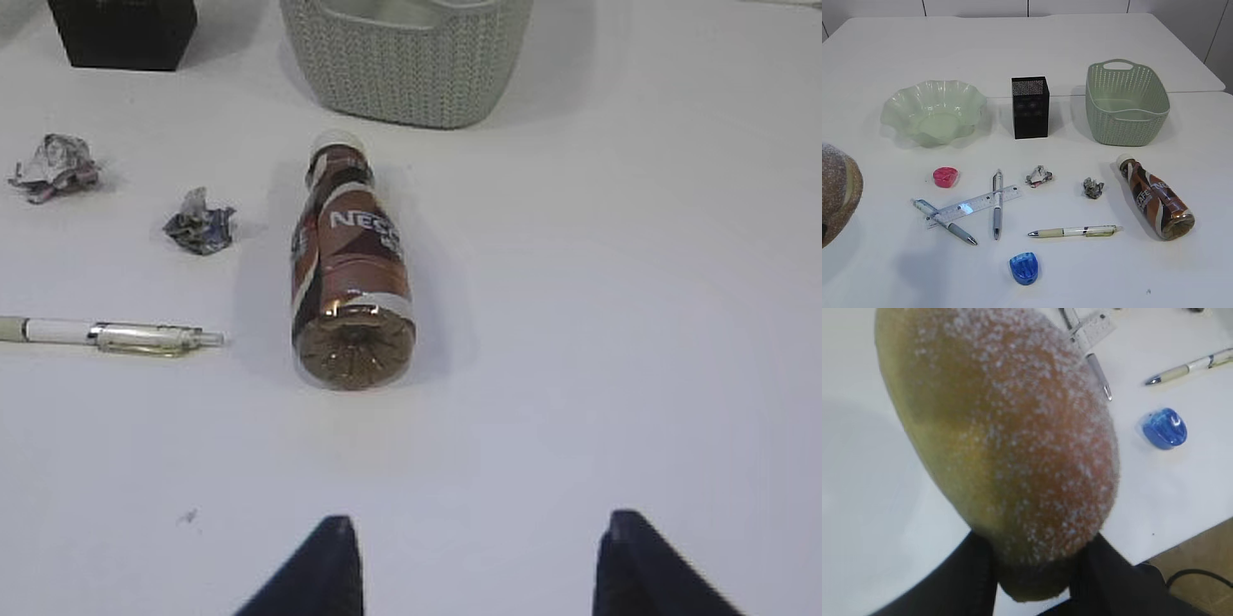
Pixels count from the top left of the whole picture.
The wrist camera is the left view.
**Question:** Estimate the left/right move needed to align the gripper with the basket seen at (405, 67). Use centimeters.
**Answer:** My estimate is 3.5 cm to the left.

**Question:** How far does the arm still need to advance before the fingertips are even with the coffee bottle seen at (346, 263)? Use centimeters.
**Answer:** Looks like 26.4 cm.

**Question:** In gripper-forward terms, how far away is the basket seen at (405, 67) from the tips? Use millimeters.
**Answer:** The basket seen at (405, 67) is 428 mm ahead.

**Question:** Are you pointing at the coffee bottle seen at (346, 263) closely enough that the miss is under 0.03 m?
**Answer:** No.

